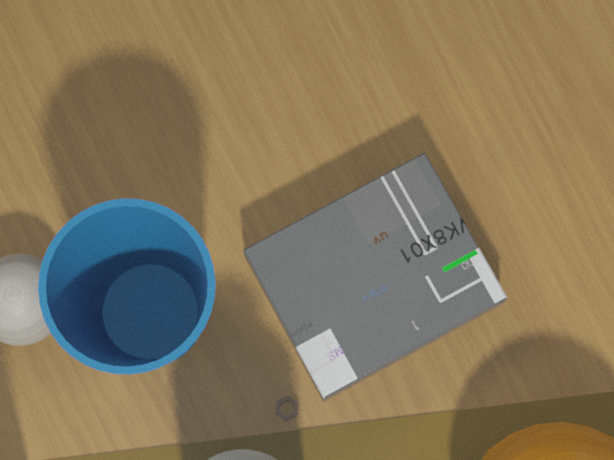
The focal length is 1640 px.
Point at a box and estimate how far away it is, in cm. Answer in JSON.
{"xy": [374, 276], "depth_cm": 70.4}
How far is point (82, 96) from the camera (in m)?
0.745
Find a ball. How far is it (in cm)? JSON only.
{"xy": [20, 301], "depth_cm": 69.1}
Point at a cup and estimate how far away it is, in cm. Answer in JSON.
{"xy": [127, 287], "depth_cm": 72.7}
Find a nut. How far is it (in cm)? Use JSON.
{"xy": [284, 401], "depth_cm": 71.8}
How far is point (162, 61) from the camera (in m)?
0.748
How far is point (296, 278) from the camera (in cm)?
70.4
